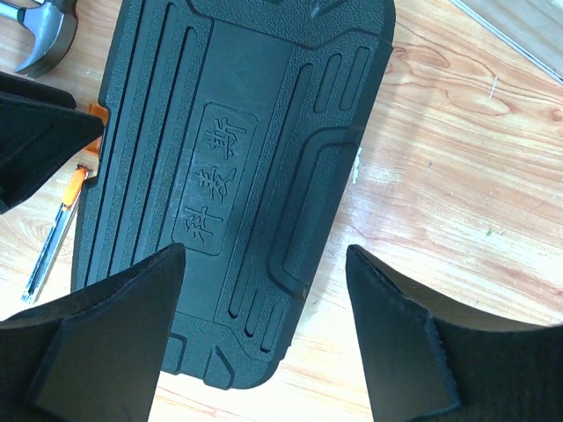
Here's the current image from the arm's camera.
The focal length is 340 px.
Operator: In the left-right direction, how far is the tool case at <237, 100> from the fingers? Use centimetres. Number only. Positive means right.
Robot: -1.4
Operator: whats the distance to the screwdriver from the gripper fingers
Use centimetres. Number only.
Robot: 19.7
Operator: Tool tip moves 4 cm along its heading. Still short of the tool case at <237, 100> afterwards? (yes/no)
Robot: Yes
